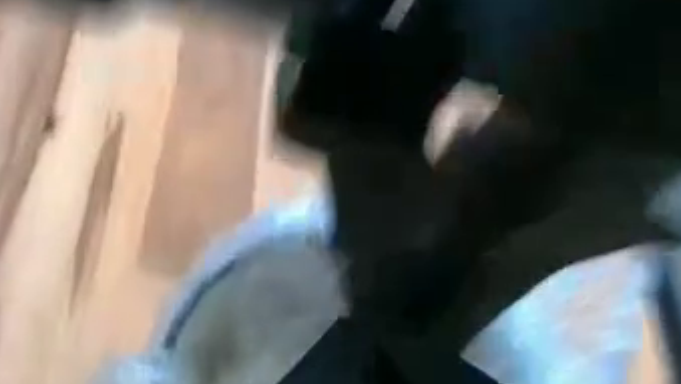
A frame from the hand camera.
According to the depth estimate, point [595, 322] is 28 centimetres from the camera.
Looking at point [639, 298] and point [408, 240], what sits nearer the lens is point [408, 240].
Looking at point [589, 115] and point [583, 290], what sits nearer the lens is point [589, 115].
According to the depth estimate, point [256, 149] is 30 centimetres from the camera.
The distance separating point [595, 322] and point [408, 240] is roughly 19 centimetres.
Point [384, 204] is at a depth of 13 centimetres.
